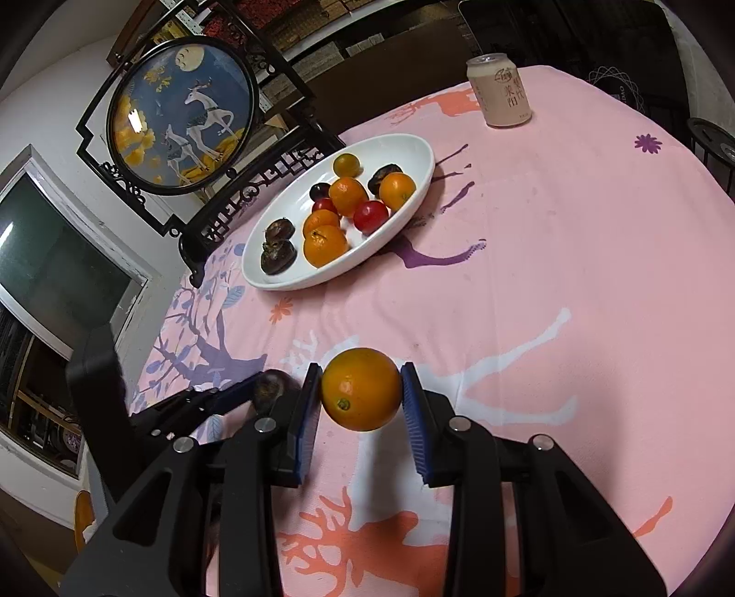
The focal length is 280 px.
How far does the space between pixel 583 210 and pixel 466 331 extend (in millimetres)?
134

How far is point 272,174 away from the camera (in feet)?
1.542

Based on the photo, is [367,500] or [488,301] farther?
[488,301]

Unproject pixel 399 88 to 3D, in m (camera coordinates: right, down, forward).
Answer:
(0.138, -0.808, 0.855)

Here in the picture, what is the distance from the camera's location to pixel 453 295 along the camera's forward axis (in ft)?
0.612

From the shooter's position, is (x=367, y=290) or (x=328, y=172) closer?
(x=367, y=290)

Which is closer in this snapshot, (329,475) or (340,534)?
(340,534)

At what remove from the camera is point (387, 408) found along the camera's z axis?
4.05 inches

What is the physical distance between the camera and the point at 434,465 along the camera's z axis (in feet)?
0.208

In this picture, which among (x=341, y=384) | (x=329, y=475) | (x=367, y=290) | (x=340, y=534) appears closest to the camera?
(x=341, y=384)

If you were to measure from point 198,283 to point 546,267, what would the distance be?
56.0cm

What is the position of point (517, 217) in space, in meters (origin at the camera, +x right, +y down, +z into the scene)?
(0.119, -0.063, 0.189)

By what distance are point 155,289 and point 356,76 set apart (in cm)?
132.3

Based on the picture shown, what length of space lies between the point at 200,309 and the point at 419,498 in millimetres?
429

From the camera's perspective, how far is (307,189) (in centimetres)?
39.3

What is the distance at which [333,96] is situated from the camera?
92.5cm

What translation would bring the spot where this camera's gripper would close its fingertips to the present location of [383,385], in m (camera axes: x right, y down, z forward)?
(0.006, -0.004, -0.026)

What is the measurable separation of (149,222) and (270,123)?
837 millimetres

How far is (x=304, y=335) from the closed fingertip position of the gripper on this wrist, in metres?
0.124

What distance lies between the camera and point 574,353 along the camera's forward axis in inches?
4.72

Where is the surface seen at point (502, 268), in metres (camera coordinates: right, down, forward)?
(0.095, -0.021, 0.176)

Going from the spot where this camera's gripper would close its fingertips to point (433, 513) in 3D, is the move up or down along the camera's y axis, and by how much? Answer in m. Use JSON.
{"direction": "down", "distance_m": 0.075}

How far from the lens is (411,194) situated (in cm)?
22.8

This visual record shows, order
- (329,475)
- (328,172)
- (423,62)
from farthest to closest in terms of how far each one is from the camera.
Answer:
(423,62)
(328,172)
(329,475)

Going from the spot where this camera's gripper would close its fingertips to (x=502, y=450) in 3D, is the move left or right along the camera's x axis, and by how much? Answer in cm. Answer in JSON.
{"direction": "right", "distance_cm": 4.0}

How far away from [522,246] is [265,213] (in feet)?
1.113

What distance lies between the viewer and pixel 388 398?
0.337ft
